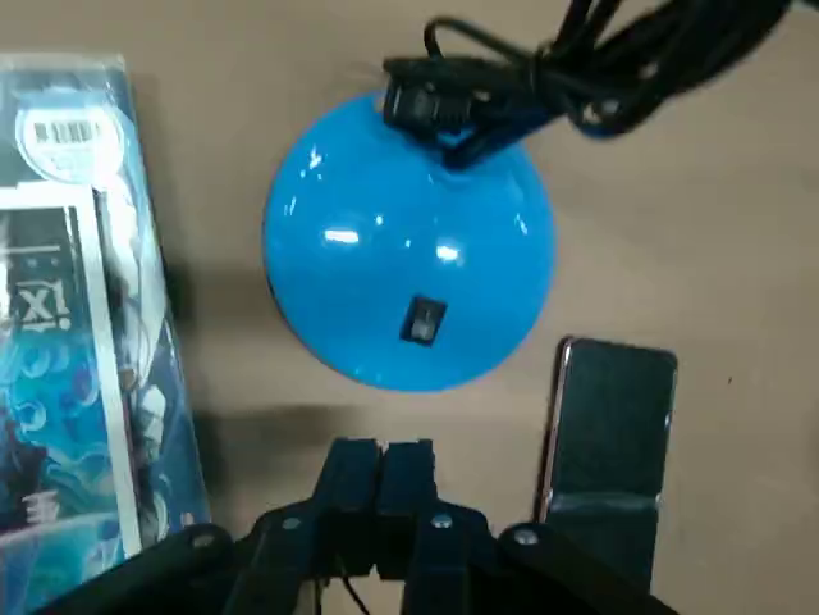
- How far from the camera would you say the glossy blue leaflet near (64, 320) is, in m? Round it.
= 0.18
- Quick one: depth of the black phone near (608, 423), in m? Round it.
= 0.26
